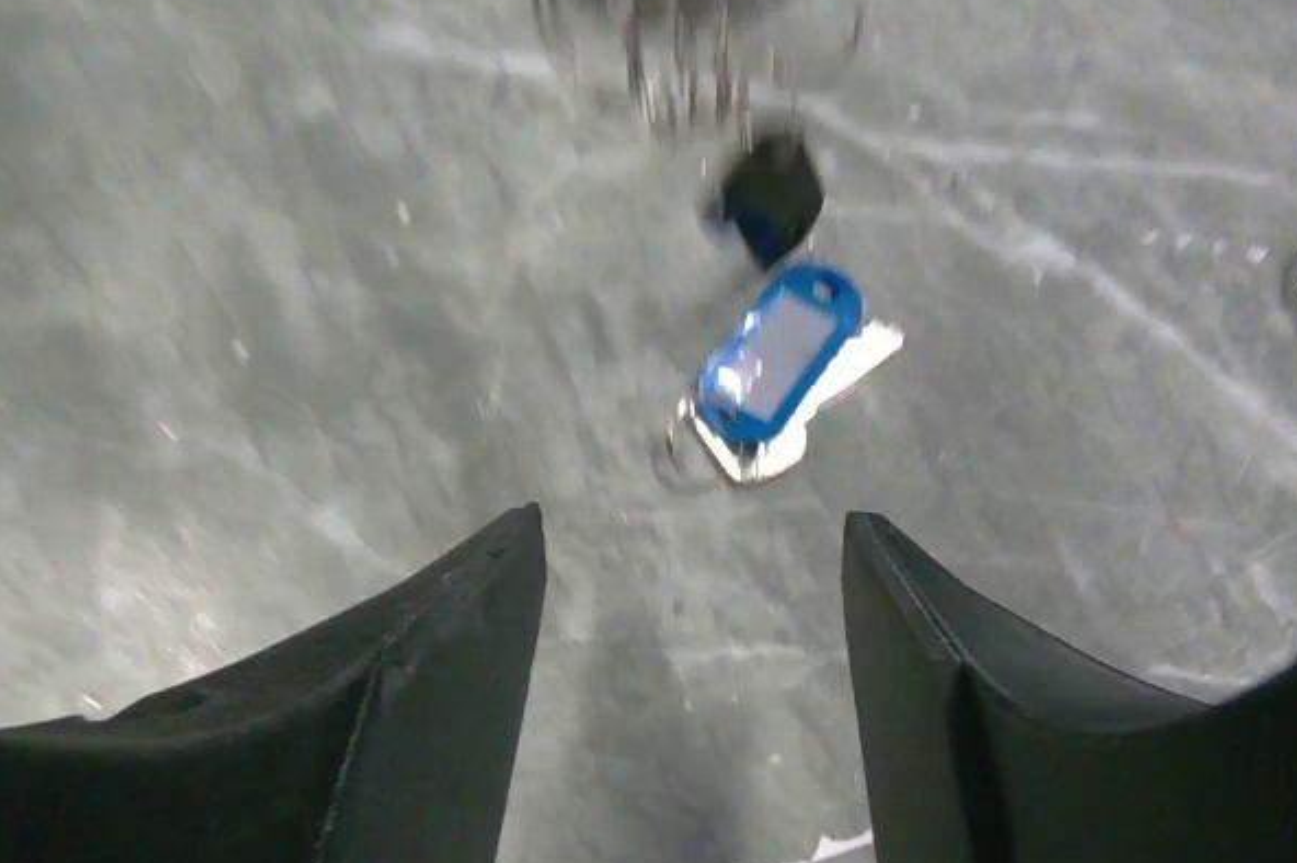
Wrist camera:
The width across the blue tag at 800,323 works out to 2.0 cm.
